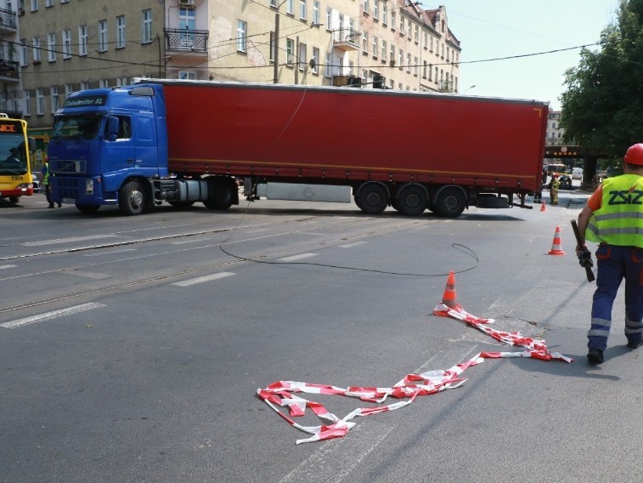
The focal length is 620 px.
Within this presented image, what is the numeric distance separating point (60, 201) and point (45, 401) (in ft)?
48.0

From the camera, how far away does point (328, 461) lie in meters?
3.31

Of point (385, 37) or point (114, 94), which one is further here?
point (385, 37)

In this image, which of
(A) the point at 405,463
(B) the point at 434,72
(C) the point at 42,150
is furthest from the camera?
(B) the point at 434,72

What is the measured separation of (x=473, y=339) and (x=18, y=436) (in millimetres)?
3813

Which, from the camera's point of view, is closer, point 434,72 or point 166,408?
point 166,408

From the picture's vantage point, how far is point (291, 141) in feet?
65.6

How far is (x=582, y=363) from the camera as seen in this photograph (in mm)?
5043

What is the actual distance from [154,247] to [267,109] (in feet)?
30.9

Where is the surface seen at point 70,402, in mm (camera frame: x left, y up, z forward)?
(1626, -1041, 4050)

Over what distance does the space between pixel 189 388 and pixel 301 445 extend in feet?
3.82

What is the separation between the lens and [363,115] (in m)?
19.8

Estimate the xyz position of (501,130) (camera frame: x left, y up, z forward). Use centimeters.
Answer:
(-578, 356, 1978)

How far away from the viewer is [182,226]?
1528 centimetres

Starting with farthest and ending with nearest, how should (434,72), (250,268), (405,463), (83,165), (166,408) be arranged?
(434,72)
(83,165)
(250,268)
(166,408)
(405,463)

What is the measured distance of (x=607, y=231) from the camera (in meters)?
5.22

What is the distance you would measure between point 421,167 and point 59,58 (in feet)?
94.4

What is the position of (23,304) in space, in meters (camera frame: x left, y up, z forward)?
(3.24, -0.68, 6.81)

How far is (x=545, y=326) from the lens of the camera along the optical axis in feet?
20.5

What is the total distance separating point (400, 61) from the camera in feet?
197

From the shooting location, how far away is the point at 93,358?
4964 mm

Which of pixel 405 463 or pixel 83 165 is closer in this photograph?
pixel 405 463

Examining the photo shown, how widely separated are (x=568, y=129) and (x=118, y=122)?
30.8 metres
